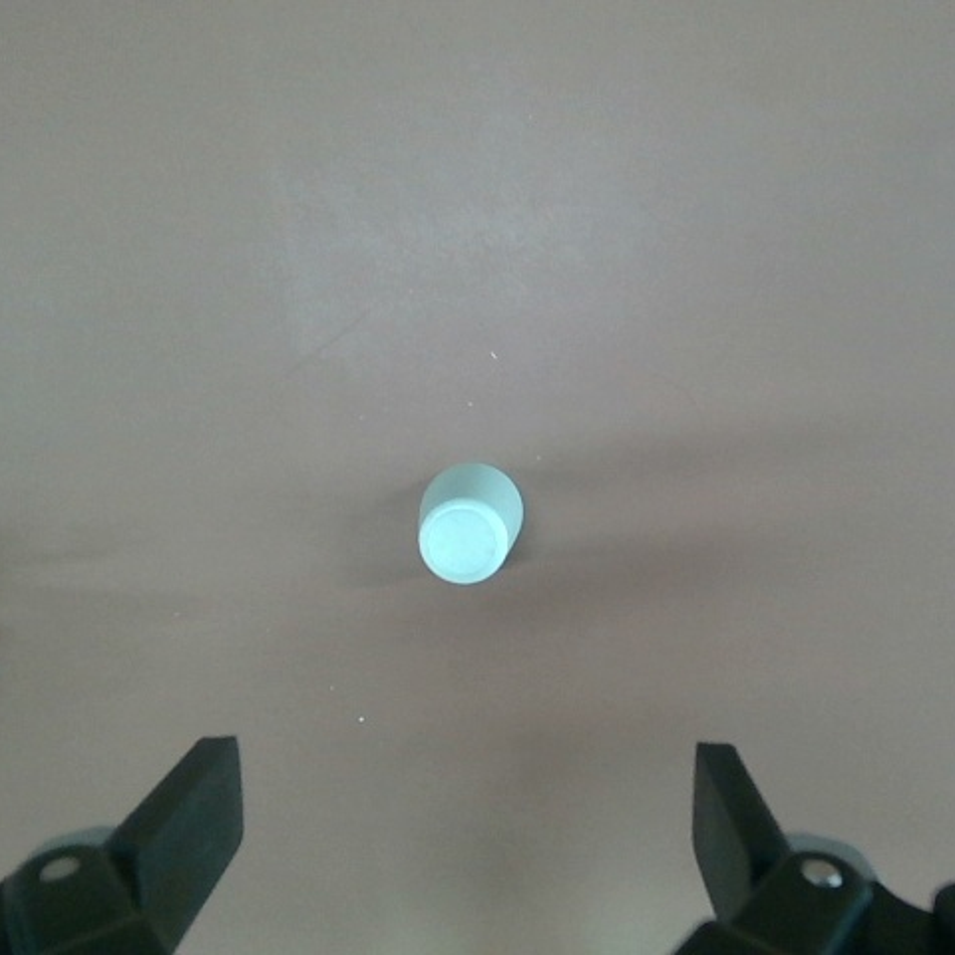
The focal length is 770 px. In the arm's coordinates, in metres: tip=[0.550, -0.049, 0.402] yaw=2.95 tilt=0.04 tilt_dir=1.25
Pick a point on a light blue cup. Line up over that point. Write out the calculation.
Light blue cup: at (470, 508)
Spot straight below the gripper: (508, 476)
Gap right in the picture: about -0.023 m
Gap up in the picture: about -0.008 m
Picture right, in the arm's axes = (cos(yaw), sin(yaw)) = (cos(2.95), sin(2.95)) = (-0.982, 0.190)
Picture up, in the arm's axes = (-sin(yaw), cos(yaw)) = (-0.190, -0.982)
Move = gap right * picture right + gap up * picture up = -0.023 * (-0.982, 0.190) + (-0.008) * (-0.190, -0.982) = (0.024, 0.003) m
Target = tip + move = (0.550, -0.049) + (0.024, 0.003) = (0.574, -0.046) m
Length of the move = sqrt(0.024^2 + 0.003^2) = 0.024 m
Lined up before moving (within 0.02 m)? 0.024 >= 0.02, so no
